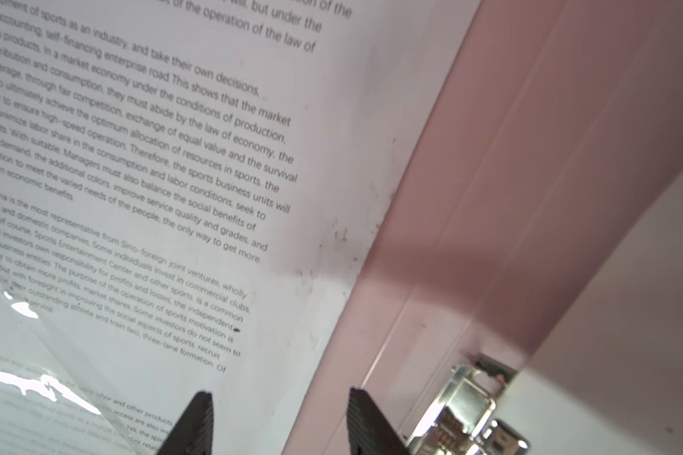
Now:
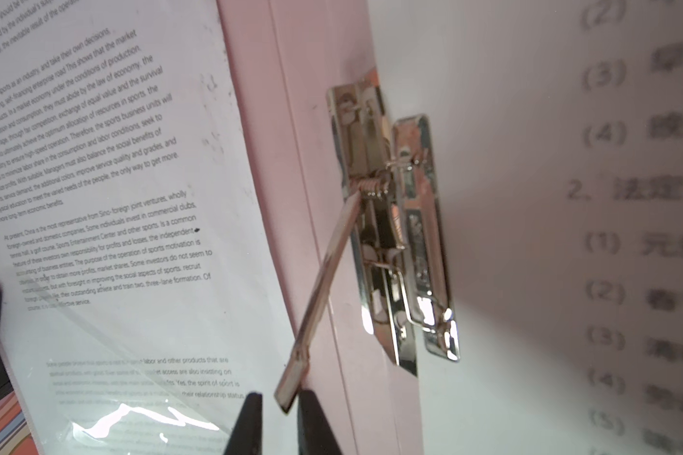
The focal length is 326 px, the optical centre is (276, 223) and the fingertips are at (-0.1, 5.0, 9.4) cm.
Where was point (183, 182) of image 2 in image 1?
[250, 286]
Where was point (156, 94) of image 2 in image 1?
[272, 194]
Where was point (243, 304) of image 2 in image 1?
[245, 408]
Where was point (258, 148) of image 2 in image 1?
[349, 315]
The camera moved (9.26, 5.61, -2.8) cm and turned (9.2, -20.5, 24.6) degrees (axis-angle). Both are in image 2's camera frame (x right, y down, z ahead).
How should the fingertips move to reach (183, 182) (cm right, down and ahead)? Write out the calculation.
Match in image 1: (250, 286)
Lens distortion: small
With the camera's turn undone = (250, 286) rotated by (-9.2, 20.5, -24.6) degrees = (412, 326)
Disparity in x = 412 - 183 = 229 px
Pixels from centre = 412 - 276 = 136 px
Depth = (focal length * move right - pixels from centre * move ahead) / disparity = (326 * 9.26 - 136 * (-2.8)) / 229 = (3018.76 - (-380.8)) / 229 = 3399.56 / 229 = 14.8 cm
Right of the camera ≈ -4.2 cm
Down from the camera ≈ -1.7 cm
From the fingertips = (right, down, depth) - fingertips = (-4.2, -1.7, 14.8) - (-0.1, 5.0, 9.4) = (-4.1, -6.7, 5.4) cm
Would the fingertips close on that exact spot? no
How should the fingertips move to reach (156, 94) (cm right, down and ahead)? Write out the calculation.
Match in image 1: (272, 194)
Lens distortion: small
With the camera's turn undone = (272, 194) rotated by (-9.2, 20.5, -24.6) degrees = (388, 224)
Disparity in x = 388 - 156 = 232 px
Pixels from centre = 388 - 276 = 112 px
Depth = (focal length * move right - pixels from centre * move ahead) / disparity = (326 * 9.26 - 112 * (-2.8)) / 232 = (3018.76 - (-313.6)) / 232 = 3332.36 / 232 = 14.4 cm
Right of the camera ≈ -5.3 cm
Down from the camera ≈ -5.3 cm
From the fingertips = (right, down, depth) - fingertips = (-5.3, -5.3, 14.4) - (-0.1, 5.0, 9.4) = (-5.2, -10.3, 5.0) cm
Would the fingertips close on that exact spot? no
